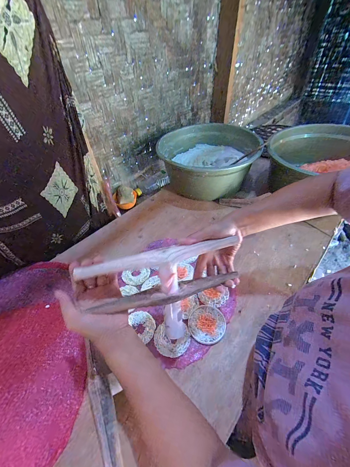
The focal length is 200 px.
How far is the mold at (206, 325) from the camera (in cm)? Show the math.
Endpoints: (206, 305), (206, 345)
Real size ≈ 9.5 cm
Apparent size = 345 - 305 = 40 px
Distance = focal length · real size / apparent size = 200 · 9.5 / 40 = 47.5 cm
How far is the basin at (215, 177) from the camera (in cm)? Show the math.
Endpoints: (156, 146), (263, 146)
Real size ≈ 46.0 cm
Apparent size = 263 - 156 = 107 px
Distance = focal length · real size / apparent size = 200 · 46.0 / 107 = 86.0 cm
